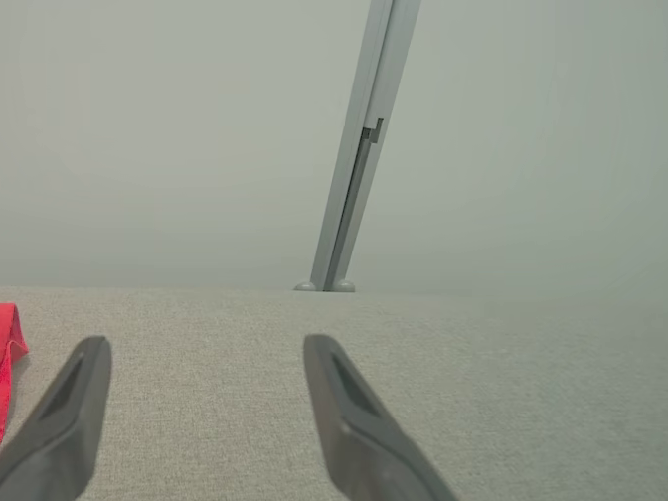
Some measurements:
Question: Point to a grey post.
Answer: 366,114

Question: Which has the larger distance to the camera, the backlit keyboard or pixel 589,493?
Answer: This photo doesn't show any backlit keyboard.

